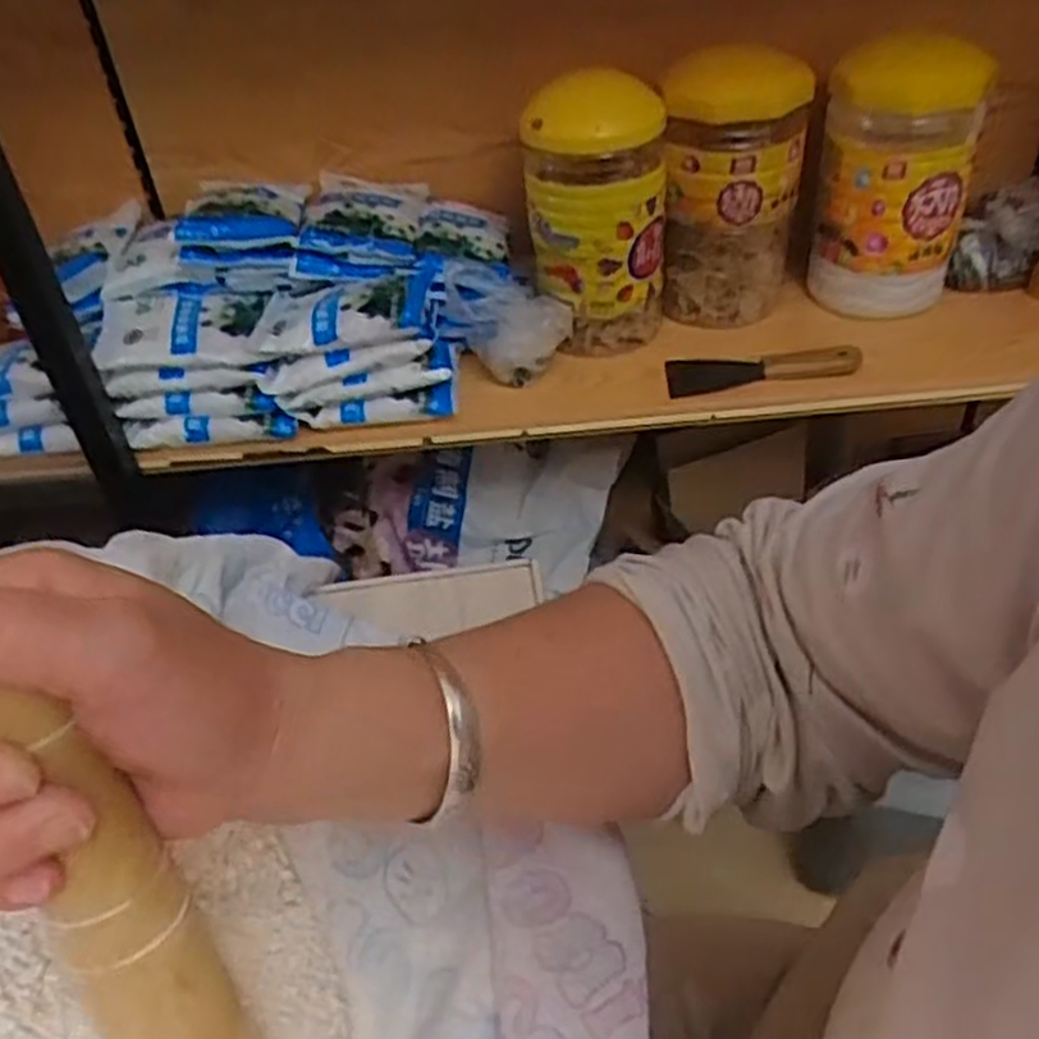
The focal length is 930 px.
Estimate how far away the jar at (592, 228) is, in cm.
93.2
